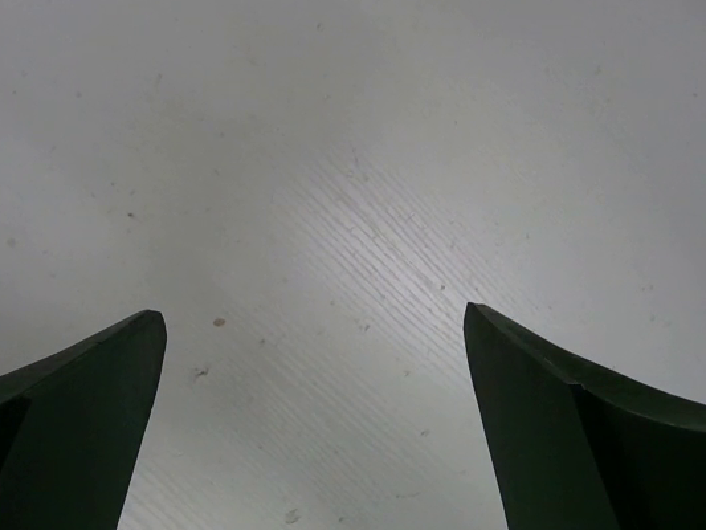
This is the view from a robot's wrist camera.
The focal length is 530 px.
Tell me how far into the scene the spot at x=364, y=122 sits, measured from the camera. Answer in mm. Estimated at 293 mm.
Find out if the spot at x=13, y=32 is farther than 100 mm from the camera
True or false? True.
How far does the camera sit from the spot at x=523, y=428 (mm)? Looks like 106 mm.
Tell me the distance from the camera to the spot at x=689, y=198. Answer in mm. The camera is 351 mm from the spot at x=689, y=198.
